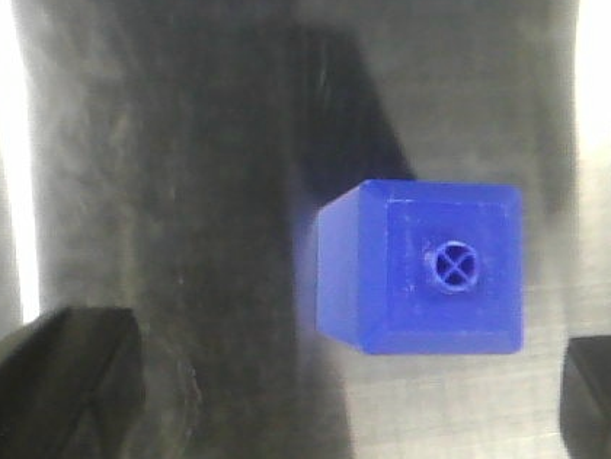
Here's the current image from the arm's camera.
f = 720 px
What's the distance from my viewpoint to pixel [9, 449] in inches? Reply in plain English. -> Depth: 3.4 inches.
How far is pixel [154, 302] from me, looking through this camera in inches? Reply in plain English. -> Around 9.3 inches.
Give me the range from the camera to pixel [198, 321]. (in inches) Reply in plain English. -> It's roughly 9.3 inches from the lens.
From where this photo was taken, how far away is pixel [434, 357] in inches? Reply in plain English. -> Its depth is about 9.8 inches.
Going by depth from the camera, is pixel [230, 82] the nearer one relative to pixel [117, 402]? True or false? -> false
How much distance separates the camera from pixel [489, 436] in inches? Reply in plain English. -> Its depth is about 9.8 inches.
